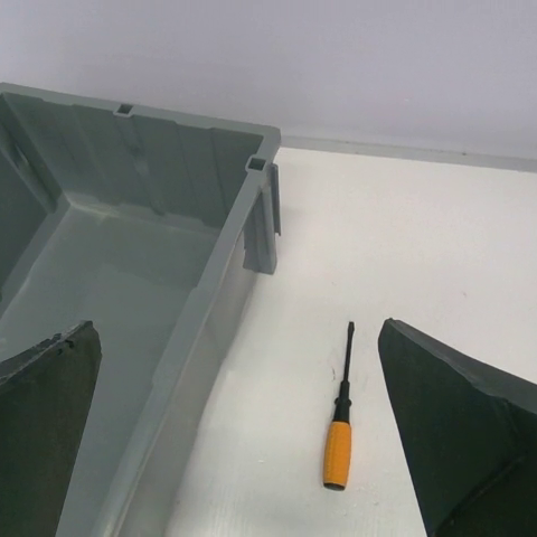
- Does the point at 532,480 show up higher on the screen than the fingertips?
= no
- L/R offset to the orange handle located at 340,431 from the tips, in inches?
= 3.4 right
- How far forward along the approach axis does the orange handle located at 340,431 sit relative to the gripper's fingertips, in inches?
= 3.2
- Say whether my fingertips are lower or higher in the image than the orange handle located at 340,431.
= higher
